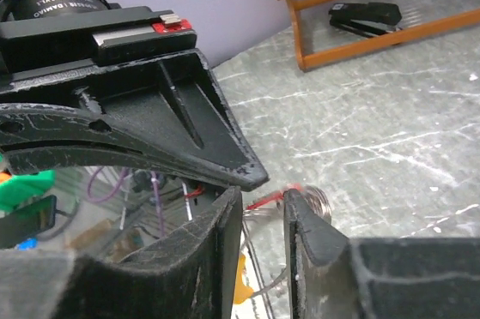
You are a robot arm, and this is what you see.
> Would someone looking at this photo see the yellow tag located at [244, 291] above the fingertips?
no
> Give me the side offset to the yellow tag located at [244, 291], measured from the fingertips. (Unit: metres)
left by 0.04
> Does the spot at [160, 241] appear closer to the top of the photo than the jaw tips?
no
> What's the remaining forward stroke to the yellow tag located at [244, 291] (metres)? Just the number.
0.08
